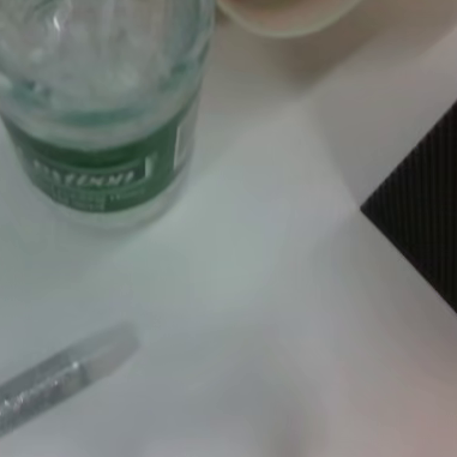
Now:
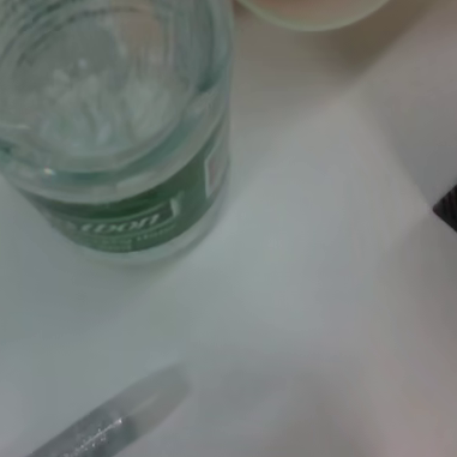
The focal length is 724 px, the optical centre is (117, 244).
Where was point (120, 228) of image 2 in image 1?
[99, 182]
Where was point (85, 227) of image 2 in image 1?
[69, 177]
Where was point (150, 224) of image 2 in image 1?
[124, 182]
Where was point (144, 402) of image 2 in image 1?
[99, 353]
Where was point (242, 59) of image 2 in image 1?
[213, 63]
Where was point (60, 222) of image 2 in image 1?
[46, 173]
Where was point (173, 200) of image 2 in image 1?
[147, 160]
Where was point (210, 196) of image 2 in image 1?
[176, 167]
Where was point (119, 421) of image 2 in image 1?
[75, 366]
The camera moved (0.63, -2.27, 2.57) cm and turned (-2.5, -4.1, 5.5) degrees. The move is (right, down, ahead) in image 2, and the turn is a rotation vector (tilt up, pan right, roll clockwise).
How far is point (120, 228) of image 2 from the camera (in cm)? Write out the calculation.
Same point in image 1: (99, 182)
Lens distortion: small
Corrected for the turn = (99, 182) rotated by (2.5, 4.1, -5.5) degrees = (143, 150)
Shift in y = 150 - 228 = -78 px
Pixels from centre = 150 - 244 = -94 px
Depth = (focal length · move down - pixels from centre · move ahead) / shift = (724 · (-2.27) - (-94) · 2.57) / (-78) = (-1643.48 - (-241.58)) / (-78) = -1401.9 / (-78) = 18.0 cm
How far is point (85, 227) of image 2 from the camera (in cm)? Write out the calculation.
Same point in image 1: (69, 177)
Lens distortion: small
Corrected for the turn = (69, 177) rotated by (2.5, 4.1, -5.5) degrees = (113, 148)
Shift in y = 148 - 227 = -79 px
Pixels from centre = 148 - 244 = -96 px
Depth = (focal length · move down - pixels from centre · move ahead) / shift = (724 · (-2.27) - (-96) · 2.57) / (-79) = (-1643.48 - (-246.72)) / (-79) = -1396.76 / (-79) = 17.7 cm
